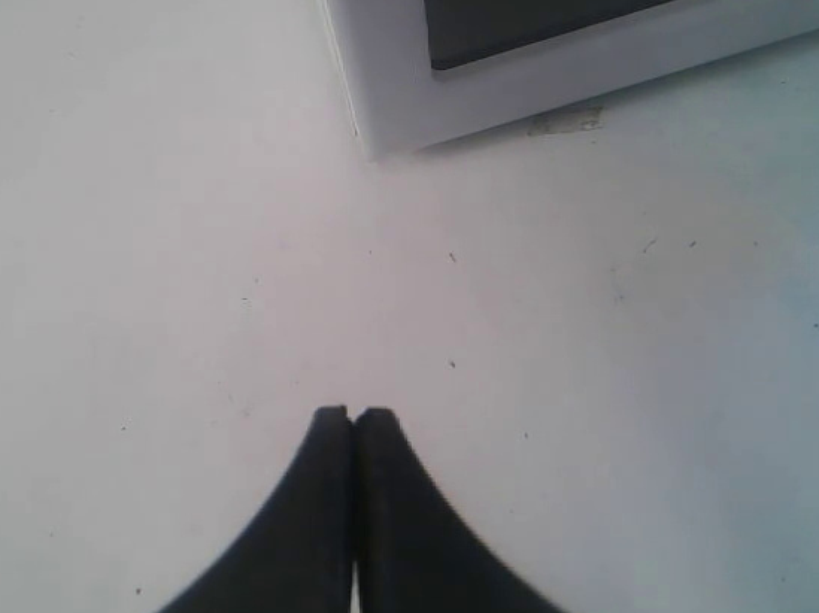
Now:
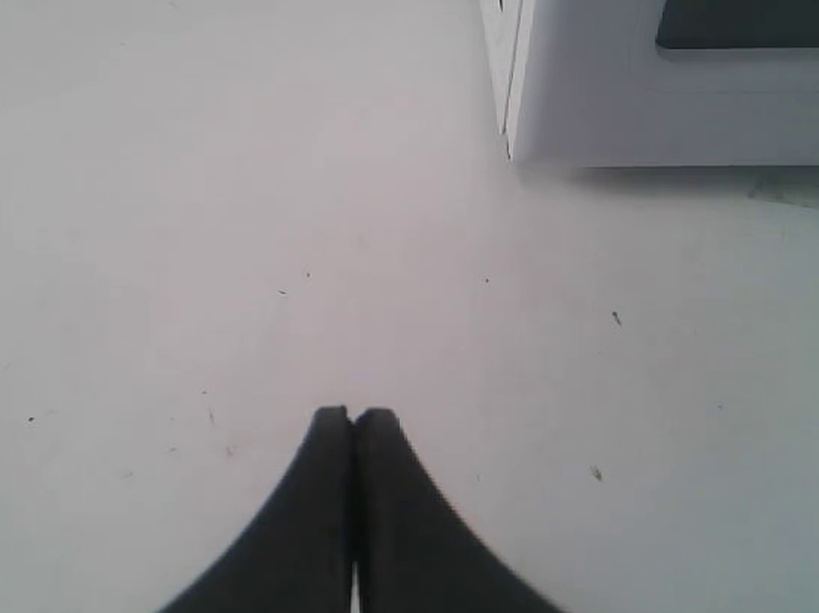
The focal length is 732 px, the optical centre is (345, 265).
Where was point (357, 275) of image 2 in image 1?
[288, 273]
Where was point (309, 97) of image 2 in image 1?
[212, 126]
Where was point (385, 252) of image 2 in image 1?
[302, 250]
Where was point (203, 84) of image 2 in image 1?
[129, 134]
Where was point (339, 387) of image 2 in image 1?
[298, 356]
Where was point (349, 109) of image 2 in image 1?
[245, 129]
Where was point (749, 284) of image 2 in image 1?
[530, 208]
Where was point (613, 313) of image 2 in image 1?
[450, 254]
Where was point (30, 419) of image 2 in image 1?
[122, 429]
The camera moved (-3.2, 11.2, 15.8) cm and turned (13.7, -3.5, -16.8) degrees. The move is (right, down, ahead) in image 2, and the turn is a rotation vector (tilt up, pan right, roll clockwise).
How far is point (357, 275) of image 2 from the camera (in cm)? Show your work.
In image 1: (288, 273)
Lens distortion: small
Without the rotation = (288, 273) rotated by (-13.7, 3.5, 16.8) degrees = (305, 438)
Disparity in y = 438 - 275 = 163 px
Pixels from centre = 438 - 265 = 173 px
Depth = (focal length × move down - pixels from centre × move ahead) / disparity = (732 × 11.2 - 173 × 15.8) / 163 = (8198.4 - 2733.4) / 163 = 5465 / 163 = 33.5 cm
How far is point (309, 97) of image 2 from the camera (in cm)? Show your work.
In image 1: (212, 126)
Lens distortion: small
Without the rotation = (212, 126) rotated by (-13.7, 3.5, 16.8) degrees = (279, 276)
Disparity in y = 276 - 97 = 179 px
Pixels from centre = 276 - 265 = 11 px
Depth = (focal length × move down - pixels from centre × move ahead) / disparity = (732 × 11.2 - 11 × 15.8) / 179 = (8198.4 - 173.8) / 179 = 8024.6 / 179 = 44.8 cm
